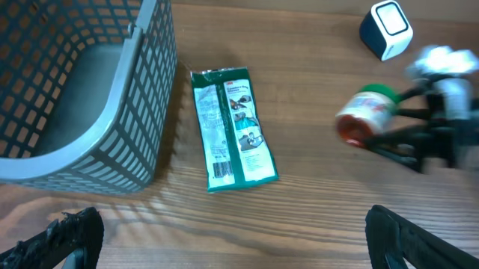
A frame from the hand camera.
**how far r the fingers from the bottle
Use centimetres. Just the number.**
29.9

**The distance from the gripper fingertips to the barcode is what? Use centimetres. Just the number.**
38.0

